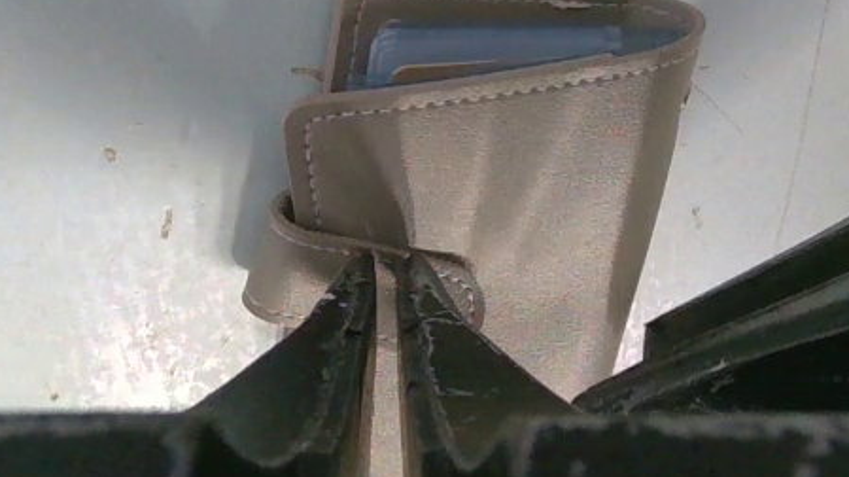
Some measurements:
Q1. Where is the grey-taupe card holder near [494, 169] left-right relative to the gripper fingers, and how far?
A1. 2.1 centimeters to the right or so.

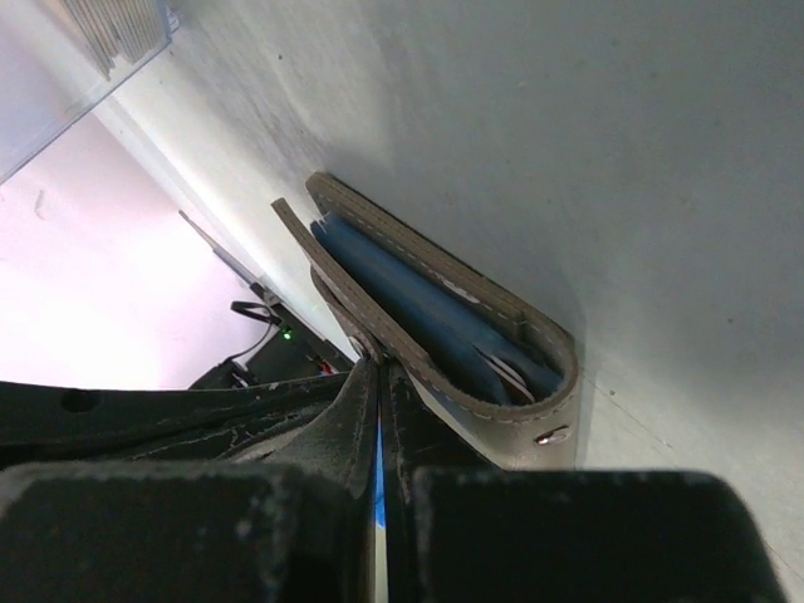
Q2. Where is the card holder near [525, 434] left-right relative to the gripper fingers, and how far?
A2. 2.5 centimeters to the right or so.

